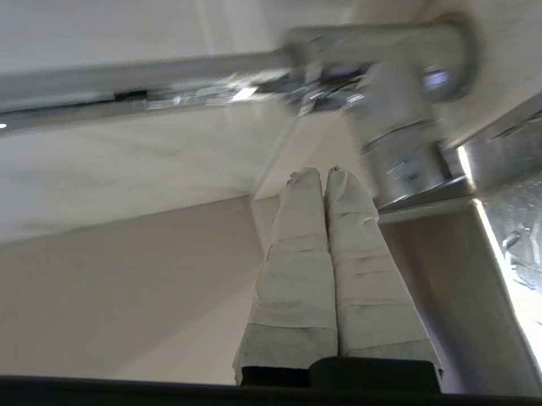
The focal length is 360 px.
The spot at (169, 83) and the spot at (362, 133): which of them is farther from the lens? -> The spot at (362, 133).
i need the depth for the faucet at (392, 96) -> Around 189 mm.
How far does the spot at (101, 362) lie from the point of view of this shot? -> Around 552 mm.
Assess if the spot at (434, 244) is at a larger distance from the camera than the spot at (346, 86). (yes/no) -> Yes.
